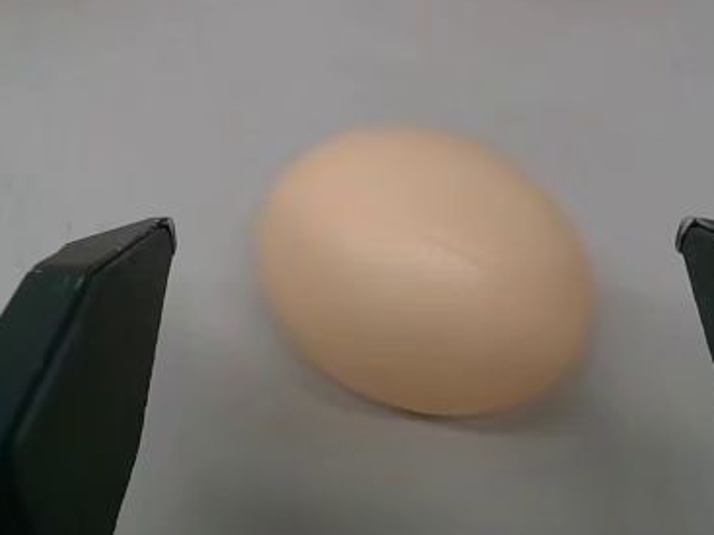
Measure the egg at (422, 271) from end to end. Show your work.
Real size ≈ 5.0 cm
Edges: (257, 230), (591, 313)
Apparent size = √((591 − 257)² + (313 − 230)²) = 344 px
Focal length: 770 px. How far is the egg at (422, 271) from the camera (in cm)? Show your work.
Distance = focal length × real size / apparent size = 770 × 5.0 / 344 = 11.2 cm
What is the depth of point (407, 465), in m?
0.114
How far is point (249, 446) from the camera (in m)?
0.111
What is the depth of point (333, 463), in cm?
11.3
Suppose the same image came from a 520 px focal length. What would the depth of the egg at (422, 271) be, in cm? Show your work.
Distance = focal length × real size / apparent size = 520 × 5.0 / 344 = 7.6 cm
